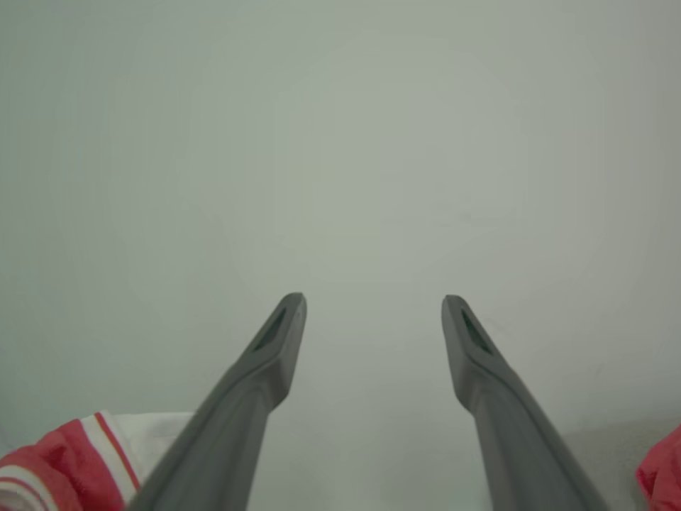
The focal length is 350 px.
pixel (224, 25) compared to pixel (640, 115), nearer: pixel (640, 115)
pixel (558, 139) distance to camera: 0.433 m
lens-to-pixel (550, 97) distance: 0.428 m
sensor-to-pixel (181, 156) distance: 0.568 m
